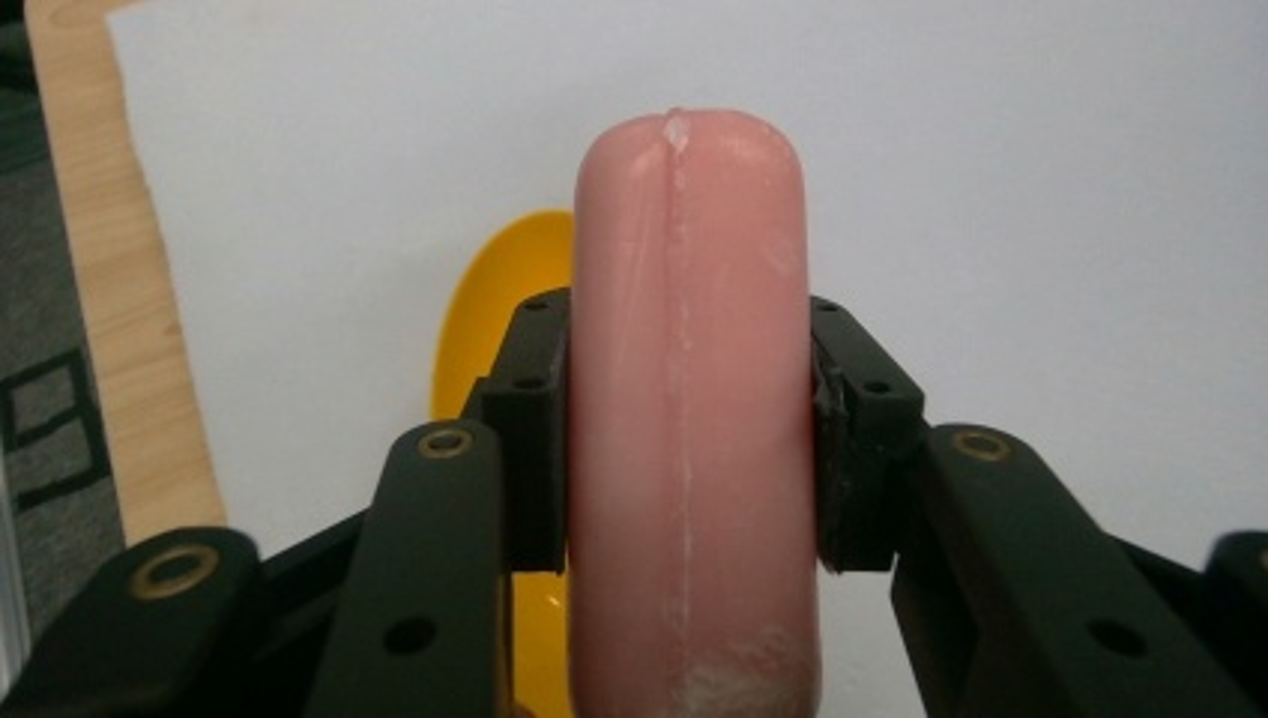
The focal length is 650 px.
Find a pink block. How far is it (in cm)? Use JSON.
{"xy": [692, 620], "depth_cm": 6.4}
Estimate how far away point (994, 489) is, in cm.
6.5
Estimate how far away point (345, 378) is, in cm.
21.1
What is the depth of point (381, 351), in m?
0.214
